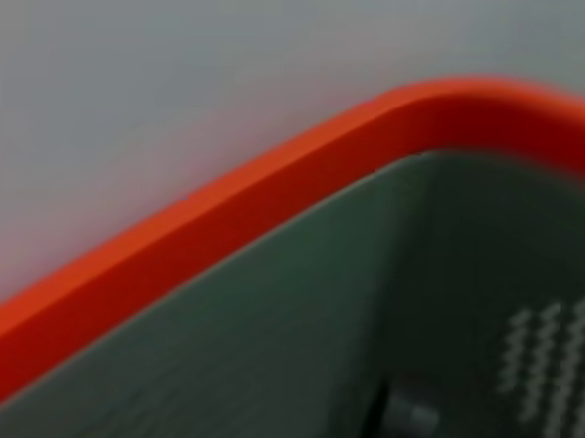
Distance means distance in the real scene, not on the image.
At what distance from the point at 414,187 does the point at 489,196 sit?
0.025 meters

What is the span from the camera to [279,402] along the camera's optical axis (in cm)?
32.8

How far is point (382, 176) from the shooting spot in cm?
29.8

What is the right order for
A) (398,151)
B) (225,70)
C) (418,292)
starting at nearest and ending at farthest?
(225,70)
(398,151)
(418,292)

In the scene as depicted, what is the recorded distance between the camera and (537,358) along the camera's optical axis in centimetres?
34.1

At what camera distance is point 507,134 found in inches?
11.09

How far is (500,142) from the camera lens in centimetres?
28.5

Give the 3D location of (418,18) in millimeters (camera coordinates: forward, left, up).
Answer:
(303, -43, 69)

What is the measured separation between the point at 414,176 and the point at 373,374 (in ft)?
0.339

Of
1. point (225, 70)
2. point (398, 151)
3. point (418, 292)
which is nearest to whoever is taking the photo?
point (225, 70)

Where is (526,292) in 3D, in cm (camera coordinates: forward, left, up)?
(32.4, -8.4, -2.6)

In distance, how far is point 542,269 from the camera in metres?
0.313

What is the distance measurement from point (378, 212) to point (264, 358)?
6.4 cm

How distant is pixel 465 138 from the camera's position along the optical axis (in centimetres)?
28.8

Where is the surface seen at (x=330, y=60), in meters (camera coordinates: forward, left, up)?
(0.280, -0.012, 0.051)

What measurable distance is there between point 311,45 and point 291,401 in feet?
0.448

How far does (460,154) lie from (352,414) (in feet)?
0.437

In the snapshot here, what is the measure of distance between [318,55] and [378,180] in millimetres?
49

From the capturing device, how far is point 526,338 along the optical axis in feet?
1.109

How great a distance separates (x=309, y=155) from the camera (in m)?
0.270

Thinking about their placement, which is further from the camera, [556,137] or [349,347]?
[349,347]

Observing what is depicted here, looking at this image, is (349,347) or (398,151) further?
(349,347)
